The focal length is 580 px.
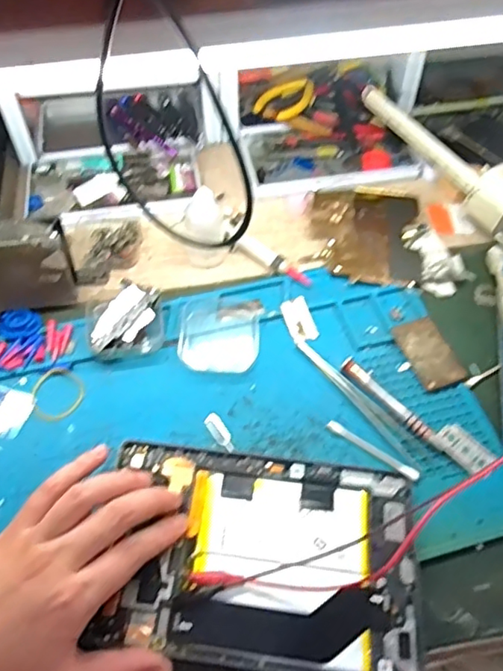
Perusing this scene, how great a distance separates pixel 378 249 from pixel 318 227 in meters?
0.062

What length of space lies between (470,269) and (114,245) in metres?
0.331

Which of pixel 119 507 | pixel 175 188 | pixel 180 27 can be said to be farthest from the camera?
pixel 175 188

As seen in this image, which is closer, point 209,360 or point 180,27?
point 180,27

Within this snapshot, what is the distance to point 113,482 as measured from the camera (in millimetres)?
370

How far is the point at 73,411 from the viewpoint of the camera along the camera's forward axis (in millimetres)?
448

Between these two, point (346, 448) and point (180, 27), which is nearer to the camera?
point (180, 27)

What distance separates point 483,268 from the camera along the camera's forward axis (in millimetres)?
535

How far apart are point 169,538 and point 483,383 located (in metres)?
0.270

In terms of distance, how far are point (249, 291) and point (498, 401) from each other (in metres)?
0.219

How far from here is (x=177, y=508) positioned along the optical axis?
399 millimetres

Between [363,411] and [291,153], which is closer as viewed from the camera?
[363,411]

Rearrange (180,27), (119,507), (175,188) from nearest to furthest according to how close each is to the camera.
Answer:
(180,27), (119,507), (175,188)

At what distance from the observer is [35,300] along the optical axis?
496 mm

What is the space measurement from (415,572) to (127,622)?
0.596 feet

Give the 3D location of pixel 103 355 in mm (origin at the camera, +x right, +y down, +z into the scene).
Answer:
(-121, 15, 467)

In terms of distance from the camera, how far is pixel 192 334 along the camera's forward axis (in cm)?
48.4

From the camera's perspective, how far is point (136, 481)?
38.7 centimetres

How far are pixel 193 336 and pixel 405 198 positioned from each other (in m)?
0.260

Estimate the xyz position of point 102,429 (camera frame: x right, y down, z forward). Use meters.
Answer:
(-0.114, 0.070, 0.444)

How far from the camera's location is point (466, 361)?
1.578ft

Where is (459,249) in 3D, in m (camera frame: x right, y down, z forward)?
(0.194, -0.082, 0.544)

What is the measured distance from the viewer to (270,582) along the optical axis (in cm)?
38.1
